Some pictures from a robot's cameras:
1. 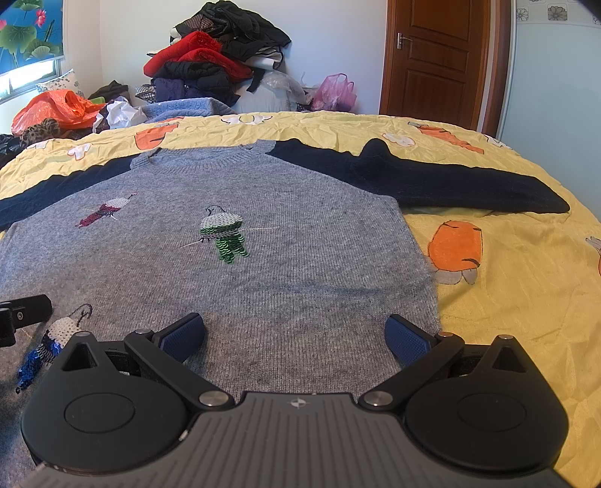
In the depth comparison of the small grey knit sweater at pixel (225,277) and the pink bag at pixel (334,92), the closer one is the small grey knit sweater.
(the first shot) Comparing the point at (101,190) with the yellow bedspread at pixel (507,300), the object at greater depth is the point at (101,190).
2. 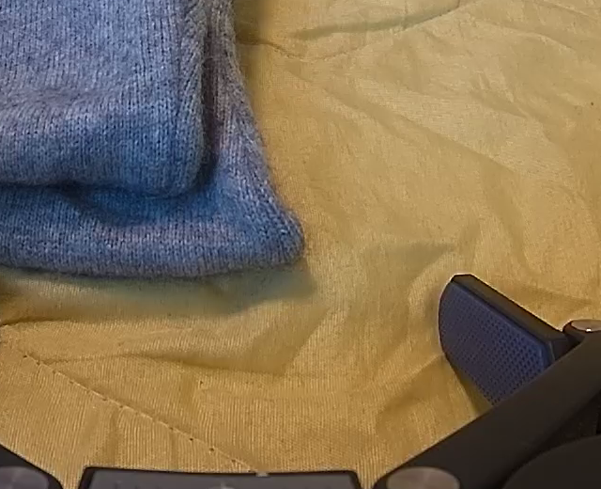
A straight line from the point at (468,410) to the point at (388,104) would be 3.8 in long.
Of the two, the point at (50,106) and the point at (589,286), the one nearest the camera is the point at (50,106).
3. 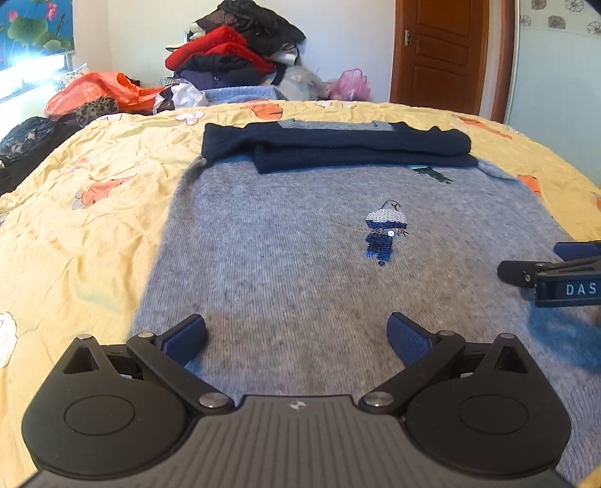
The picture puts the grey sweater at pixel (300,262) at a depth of 7.2 in.
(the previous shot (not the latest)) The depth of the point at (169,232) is 5.7 in.
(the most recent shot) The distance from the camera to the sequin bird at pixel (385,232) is 8.2 in.
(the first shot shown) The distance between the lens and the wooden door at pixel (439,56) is 63.1 in.
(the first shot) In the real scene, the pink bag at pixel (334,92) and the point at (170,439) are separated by 79.5 in, point to point.
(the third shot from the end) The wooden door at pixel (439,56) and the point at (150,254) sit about 96.0 in from each other.
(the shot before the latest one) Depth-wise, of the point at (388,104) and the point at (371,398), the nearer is the point at (371,398).
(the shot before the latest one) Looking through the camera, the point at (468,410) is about 5.4 in away.
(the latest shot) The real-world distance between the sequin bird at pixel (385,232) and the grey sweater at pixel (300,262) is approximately 2.9 in.
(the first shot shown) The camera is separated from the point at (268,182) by 10.9 in.
